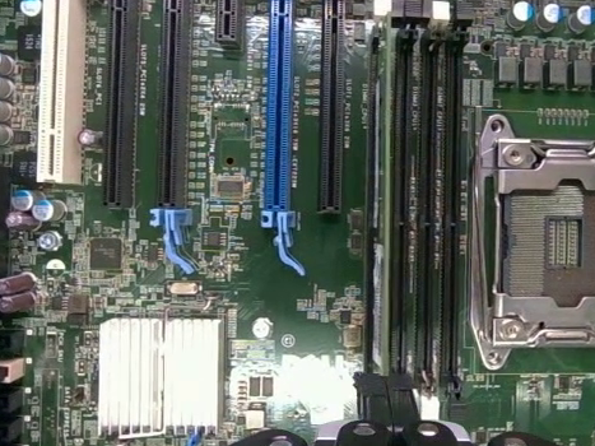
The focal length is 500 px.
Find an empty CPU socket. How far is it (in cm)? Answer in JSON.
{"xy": [566, 237], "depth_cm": 20.7}
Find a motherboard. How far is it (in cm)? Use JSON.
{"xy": [236, 300], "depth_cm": 20.0}
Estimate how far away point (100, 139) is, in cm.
19.4
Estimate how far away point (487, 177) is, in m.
0.205
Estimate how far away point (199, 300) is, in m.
0.199
